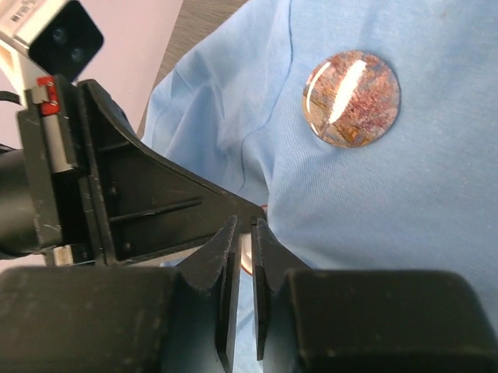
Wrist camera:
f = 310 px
If this image were projected onto a see-through screen, is the red tag at (x=51, y=94) on the right or left for viewers on the projector's side? Answer: Left.
Seen from the wrist camera, if the red tag at (x=51, y=94) were carried over to a box held by the gripper, which way would the red tag at (x=51, y=94) move, right or left? Answer: Right.
Panning which way, left or right, would be a mistake if you want the brooch at (x=350, y=99) centred in the shot? Answer: Left.
